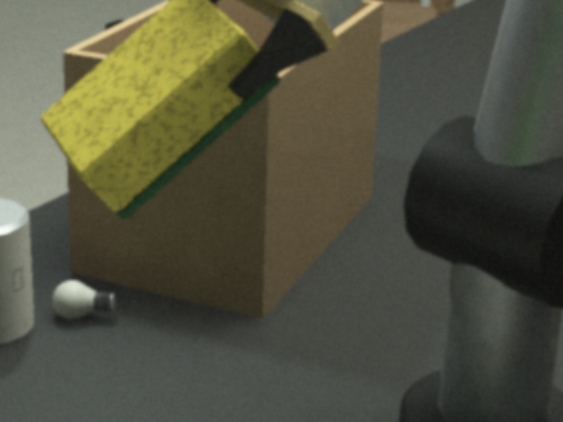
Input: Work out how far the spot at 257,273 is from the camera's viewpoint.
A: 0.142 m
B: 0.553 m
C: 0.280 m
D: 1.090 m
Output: D
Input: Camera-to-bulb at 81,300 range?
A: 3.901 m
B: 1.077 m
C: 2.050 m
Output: B
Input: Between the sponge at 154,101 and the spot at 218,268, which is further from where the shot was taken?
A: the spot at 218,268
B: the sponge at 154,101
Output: A
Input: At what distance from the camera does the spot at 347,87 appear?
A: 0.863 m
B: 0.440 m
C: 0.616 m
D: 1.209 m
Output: D
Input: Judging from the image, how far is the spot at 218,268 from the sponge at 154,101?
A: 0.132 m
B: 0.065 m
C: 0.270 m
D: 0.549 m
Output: D
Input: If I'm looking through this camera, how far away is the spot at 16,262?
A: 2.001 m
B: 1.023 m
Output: B
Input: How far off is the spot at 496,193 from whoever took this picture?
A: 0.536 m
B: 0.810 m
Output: B
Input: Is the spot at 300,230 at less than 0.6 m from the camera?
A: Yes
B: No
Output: B
